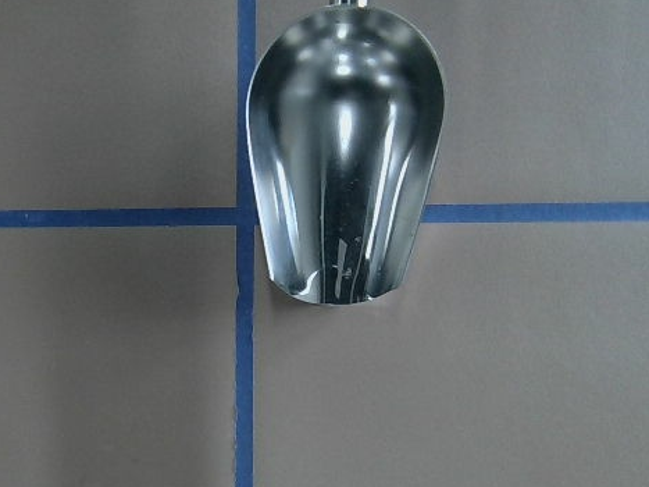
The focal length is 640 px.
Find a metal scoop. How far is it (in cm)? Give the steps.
Location: (346, 91)
Edge pixels: (249, 137), (438, 137)
Span in the image = 438 - 249 = 189 px
Actual span: about 9.3 cm
Depth = focal length * actual span / span in the image = 640 * 9.3 / 189 = 31.5 cm
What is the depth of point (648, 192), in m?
0.342
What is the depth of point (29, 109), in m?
0.373
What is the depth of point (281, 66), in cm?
31.6
